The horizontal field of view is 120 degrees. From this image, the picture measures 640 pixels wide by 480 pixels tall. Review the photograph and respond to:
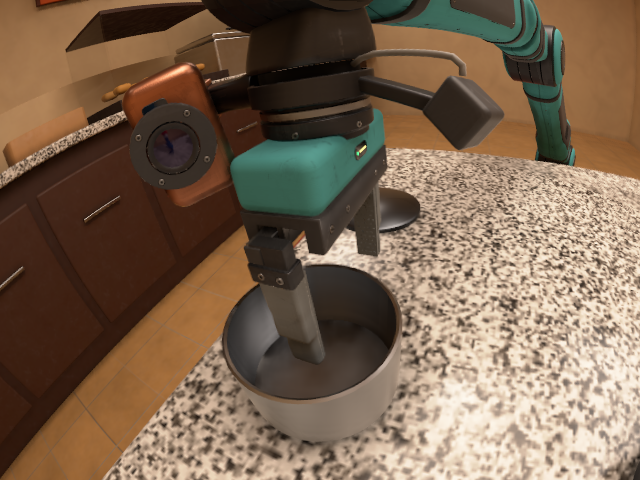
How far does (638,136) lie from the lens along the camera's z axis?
241.9 cm

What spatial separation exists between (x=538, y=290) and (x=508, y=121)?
182.83 inches

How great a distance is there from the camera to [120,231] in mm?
1247

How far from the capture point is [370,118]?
0.15 meters

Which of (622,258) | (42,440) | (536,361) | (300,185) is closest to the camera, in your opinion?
(300,185)

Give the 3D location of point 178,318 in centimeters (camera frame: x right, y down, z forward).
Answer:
(-71.6, 39.7, 139.5)

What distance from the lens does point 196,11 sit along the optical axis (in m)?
1.53

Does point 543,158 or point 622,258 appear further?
point 543,158

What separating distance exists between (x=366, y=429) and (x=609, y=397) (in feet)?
0.66

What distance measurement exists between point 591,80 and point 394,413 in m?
5.10

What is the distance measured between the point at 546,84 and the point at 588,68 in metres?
4.52

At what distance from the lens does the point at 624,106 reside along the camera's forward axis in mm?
2526

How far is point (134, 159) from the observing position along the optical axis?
0.11 meters

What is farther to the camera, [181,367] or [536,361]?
[181,367]

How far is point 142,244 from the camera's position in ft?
4.50

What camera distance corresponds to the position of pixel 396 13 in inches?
6.08

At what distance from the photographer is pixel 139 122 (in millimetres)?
107

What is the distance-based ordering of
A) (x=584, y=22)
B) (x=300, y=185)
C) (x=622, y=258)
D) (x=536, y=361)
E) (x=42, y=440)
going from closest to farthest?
(x=300, y=185) → (x=536, y=361) → (x=622, y=258) → (x=42, y=440) → (x=584, y=22)

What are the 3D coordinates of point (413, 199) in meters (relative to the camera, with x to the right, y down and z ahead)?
(0.135, -0.058, 0.423)

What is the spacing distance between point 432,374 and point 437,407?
0.03 meters

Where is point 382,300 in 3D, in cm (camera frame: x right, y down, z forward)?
(4.4, 4.3, 20.8)

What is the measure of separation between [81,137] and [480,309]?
1434mm

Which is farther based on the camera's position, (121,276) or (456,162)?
(121,276)
